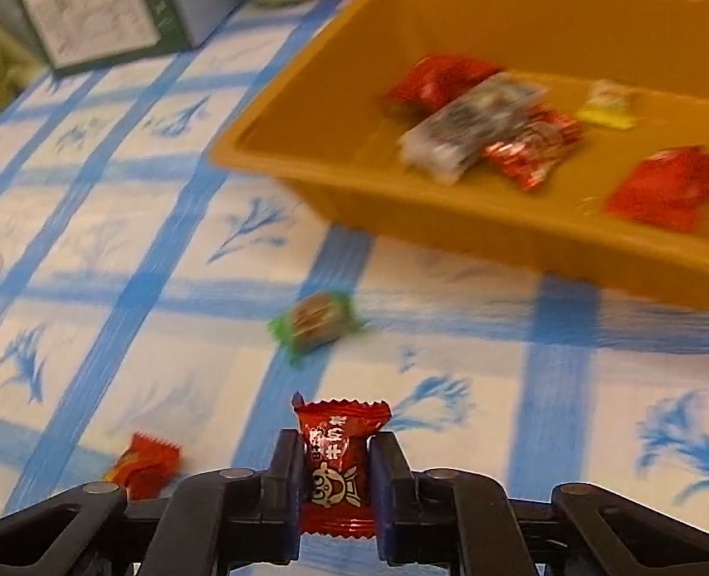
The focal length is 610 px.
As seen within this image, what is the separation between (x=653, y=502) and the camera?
0.200 metres

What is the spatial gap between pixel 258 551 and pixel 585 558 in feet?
0.154

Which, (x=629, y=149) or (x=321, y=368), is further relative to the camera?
(x=629, y=149)

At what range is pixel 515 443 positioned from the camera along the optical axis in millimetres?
232

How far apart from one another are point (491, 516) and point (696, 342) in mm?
201

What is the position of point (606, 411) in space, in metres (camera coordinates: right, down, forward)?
(0.100, 0.048, 0.229)

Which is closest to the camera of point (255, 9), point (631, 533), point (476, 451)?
point (631, 533)

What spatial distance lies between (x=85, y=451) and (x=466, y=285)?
7.98 inches

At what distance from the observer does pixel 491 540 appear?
2.93 inches

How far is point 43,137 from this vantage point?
20.69 inches

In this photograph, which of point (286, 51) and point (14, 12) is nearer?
point (286, 51)

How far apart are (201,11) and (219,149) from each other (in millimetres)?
336

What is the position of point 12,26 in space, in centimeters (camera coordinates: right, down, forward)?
(-83.9, -65.4, 127.6)

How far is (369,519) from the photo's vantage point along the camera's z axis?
124 millimetres

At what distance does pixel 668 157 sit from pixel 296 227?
202mm

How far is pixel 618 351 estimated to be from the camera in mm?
245

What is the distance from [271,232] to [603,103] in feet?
0.677

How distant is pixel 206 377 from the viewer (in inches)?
11.56

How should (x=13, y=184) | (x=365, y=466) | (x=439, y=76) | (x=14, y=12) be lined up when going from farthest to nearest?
(x=14, y=12) > (x=13, y=184) > (x=439, y=76) > (x=365, y=466)

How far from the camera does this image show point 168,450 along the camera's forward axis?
0.257 meters

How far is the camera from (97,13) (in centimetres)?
54.5

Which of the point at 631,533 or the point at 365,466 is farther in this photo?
the point at 365,466

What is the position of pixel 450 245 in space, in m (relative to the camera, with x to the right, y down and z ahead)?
(0.046, -0.021, 0.297)
